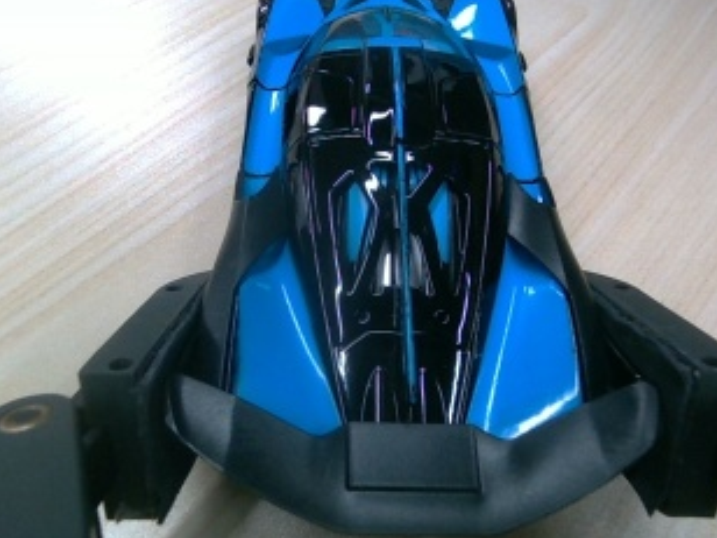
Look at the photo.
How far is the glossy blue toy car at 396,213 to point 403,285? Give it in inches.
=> Around 0.5 in
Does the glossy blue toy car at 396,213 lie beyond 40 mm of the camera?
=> Yes
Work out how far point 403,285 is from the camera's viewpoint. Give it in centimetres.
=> Around 7.4 cm
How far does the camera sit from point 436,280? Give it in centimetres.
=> Around 7.5 cm
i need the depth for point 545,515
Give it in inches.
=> Around 2.3 in
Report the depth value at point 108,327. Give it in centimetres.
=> Around 10.8 cm
